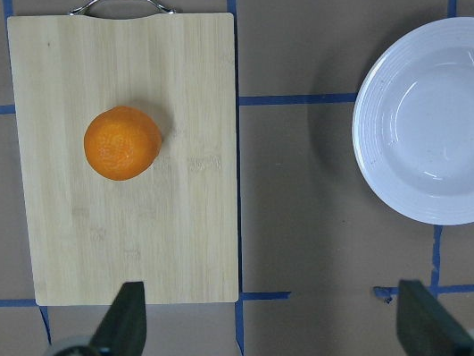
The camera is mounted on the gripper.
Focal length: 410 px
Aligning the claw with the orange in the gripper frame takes 122 millimetres to the left and 36 millimetres up.
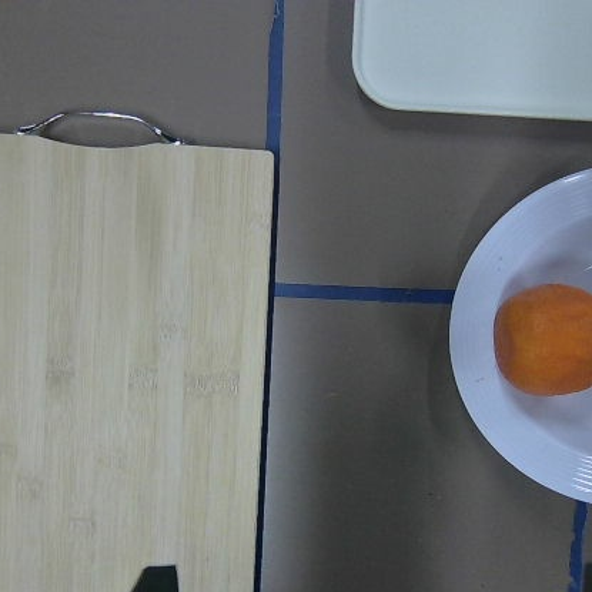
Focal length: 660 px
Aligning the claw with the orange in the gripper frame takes 136 millimetres to the right and 33 millimetres up.
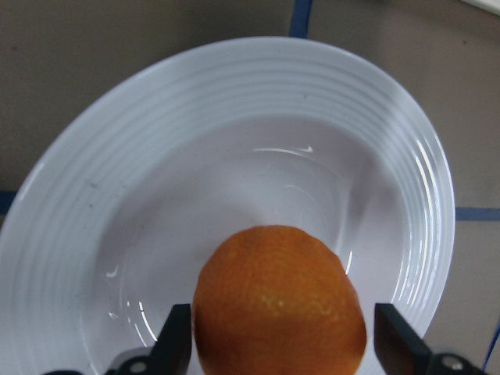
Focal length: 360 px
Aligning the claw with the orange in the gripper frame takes 3 millimetres to the left and 16 millimetres up.
